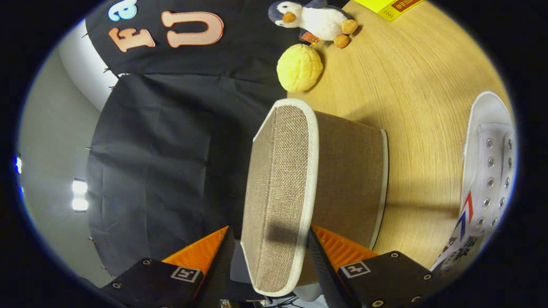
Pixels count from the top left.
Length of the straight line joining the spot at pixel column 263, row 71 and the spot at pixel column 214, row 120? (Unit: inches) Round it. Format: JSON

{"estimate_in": 19}

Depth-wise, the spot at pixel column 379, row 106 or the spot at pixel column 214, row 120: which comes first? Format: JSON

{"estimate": "spot at pixel column 379, row 106"}

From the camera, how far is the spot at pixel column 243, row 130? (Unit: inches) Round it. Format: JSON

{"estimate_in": 42}

